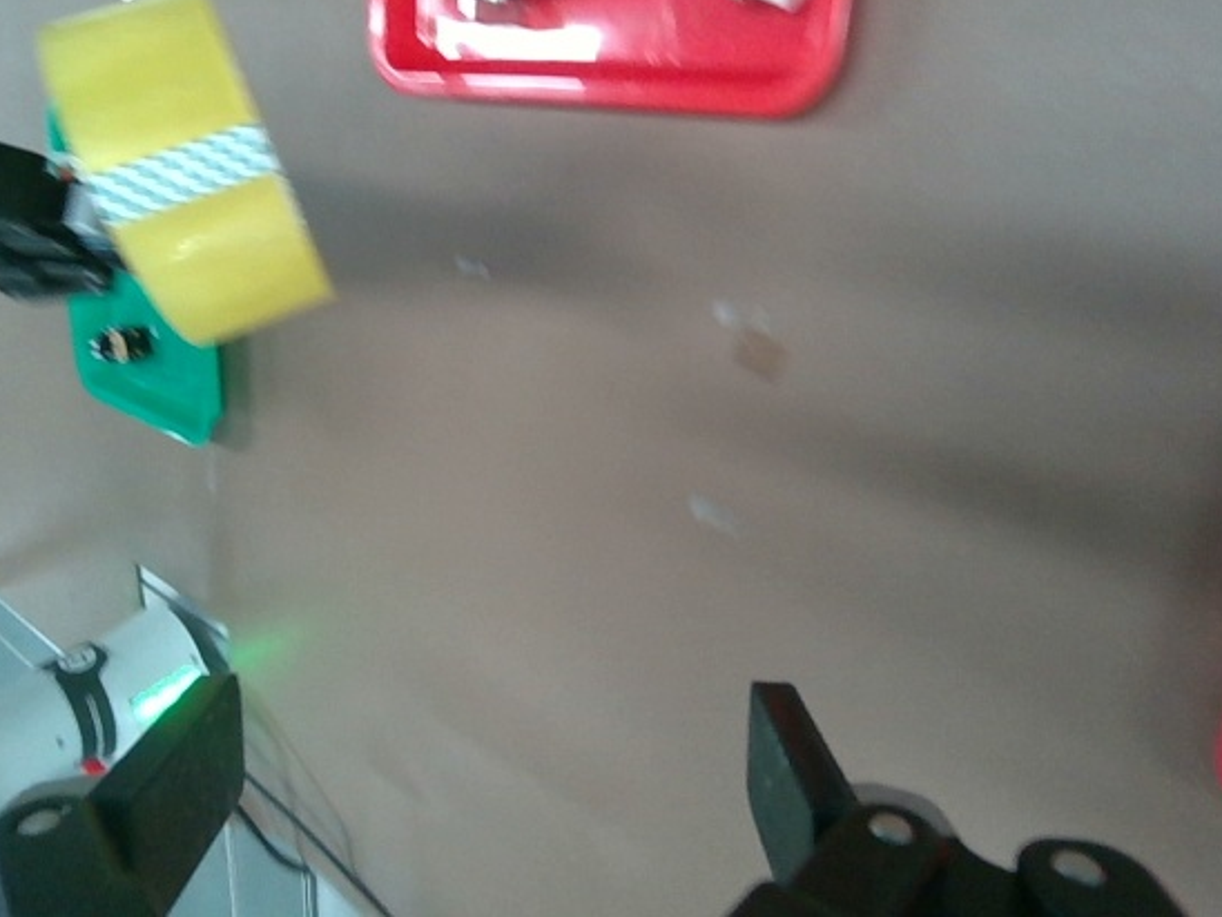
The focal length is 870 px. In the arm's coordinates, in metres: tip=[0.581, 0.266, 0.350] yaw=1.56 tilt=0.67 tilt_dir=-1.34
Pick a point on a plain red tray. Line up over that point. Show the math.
Plain red tray: pixel (647, 36)
Going straight down, the gripper lands at: (959, 353)
Error right in the picture ~ -0.184 m
Error up in the picture ~ 0.165 m
Picture right, in the arm's axes = (cos(yaw), sin(yaw)) = (cos(1.56), sin(1.56)) = (0.011, 1.000)
Picture up, in the arm's axes = (-sin(yaw), cos(yaw)) = (-1.000, 0.011)
Move = error right * picture right + error up * picture up = -0.184 * (0.011, 1.000) + 0.165 * (-1.000, 0.011) = (-0.167, -0.182) m
New position = tip + move = (0.581, 0.266) + (-0.167, -0.182) = (0.414, 0.084) m
Length of the move = sqrt((-0.167)**2 + (-0.182)**2) = 0.247 m
Lined up before the move (within 0.02 m)? 0.247 >= 0.02, so no
